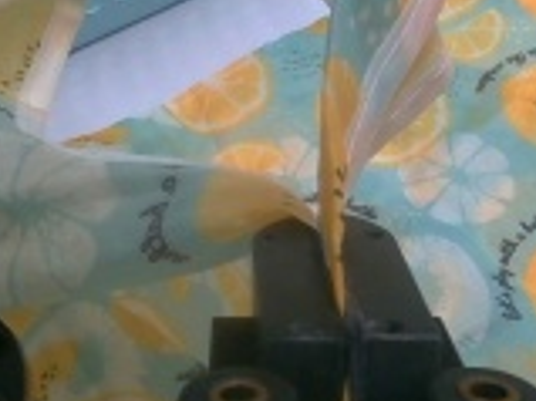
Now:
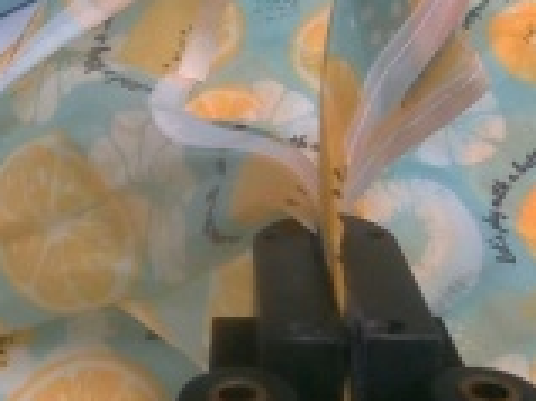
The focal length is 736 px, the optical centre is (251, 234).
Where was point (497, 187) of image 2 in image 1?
[505, 245]
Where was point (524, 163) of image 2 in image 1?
[531, 223]
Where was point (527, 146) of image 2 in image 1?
[535, 207]
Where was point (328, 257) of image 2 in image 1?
on the gripper
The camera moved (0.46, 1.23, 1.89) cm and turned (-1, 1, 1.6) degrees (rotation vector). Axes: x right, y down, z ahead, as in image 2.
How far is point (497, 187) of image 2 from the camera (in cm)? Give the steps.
Same point in image 1: (505, 245)
Lens distortion: small
With the camera's turn undone = (505, 245) rotated by (1, -1, -1.6) degrees = (491, 225)
Disparity in y = 225 - 187 = 38 px
Pixels from centre = 225 - 234 = -9 px
Depth = (focal length · move down - pixels from centre · move ahead) / disparity = (736 · 1.23 - (-9) · 1.89) / 38 = (905.28 - (-17.01)) / 38 = 922.29 / 38 = 24.3 cm
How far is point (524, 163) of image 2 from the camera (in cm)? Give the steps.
Same point in image 1: (531, 223)
Lens distortion: small
With the camera's turn undone = (531, 223) rotated by (1, -1, -1.6) degrees = (516, 203)
Disparity in y = 203 - 163 = 40 px
Pixels from centre = 203 - 234 = -31 px
Depth = (focal length · move down - pixels from centre · move ahead) / disparity = (736 · 1.23 - (-31) · 1.89) / 40 = (905.28 - (-58.59)) / 40 = 963.87 / 40 = 24.1 cm
